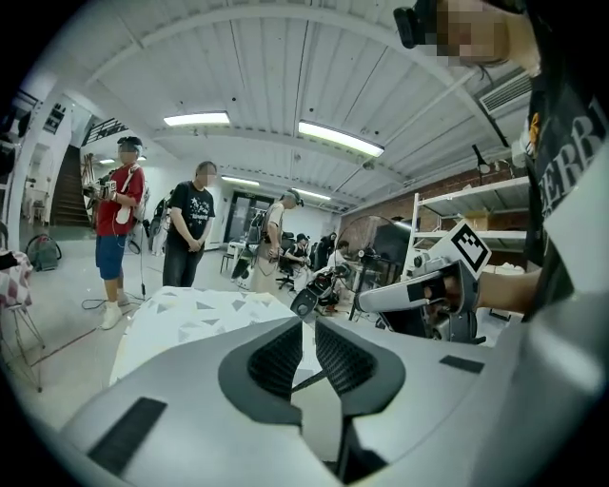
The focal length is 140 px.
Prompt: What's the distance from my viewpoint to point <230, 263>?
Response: 3.62 meters.

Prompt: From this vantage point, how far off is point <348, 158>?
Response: 2.48 meters.

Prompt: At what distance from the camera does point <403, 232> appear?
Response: 2.32 meters.

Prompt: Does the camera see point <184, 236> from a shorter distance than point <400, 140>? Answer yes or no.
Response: Yes.

